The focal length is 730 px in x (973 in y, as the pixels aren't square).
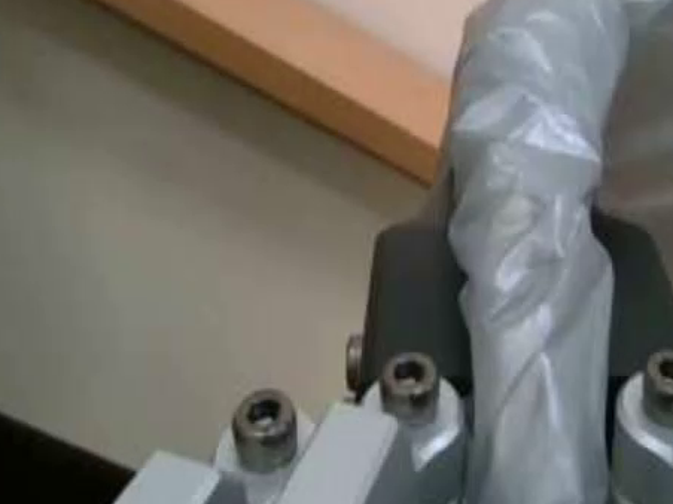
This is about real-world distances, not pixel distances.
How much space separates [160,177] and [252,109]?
0.146ft

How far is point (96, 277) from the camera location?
32.8cm

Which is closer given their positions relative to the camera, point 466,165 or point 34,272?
point 466,165

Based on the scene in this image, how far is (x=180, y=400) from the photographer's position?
341 millimetres

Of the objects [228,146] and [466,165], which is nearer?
[466,165]

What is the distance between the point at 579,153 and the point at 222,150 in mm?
221

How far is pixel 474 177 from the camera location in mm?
112

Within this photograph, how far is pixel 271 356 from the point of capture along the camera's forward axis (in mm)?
335

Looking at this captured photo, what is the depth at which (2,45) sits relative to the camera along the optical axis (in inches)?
12.06

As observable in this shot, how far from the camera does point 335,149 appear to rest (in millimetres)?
312

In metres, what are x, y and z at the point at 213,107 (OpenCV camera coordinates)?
(-0.049, -0.045, 0.310)

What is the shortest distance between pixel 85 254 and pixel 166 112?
0.06 m

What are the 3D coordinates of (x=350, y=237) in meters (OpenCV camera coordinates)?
(0.007, -0.005, 0.322)

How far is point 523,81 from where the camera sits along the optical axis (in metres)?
0.11

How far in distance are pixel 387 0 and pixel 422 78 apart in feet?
0.37

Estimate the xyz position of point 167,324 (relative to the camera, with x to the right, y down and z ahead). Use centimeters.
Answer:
(-7.2, 2.3, 33.3)

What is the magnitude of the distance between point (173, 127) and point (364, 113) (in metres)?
0.08

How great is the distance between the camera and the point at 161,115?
311 mm

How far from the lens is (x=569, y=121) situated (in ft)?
0.36

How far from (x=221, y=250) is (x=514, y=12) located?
22.3 cm
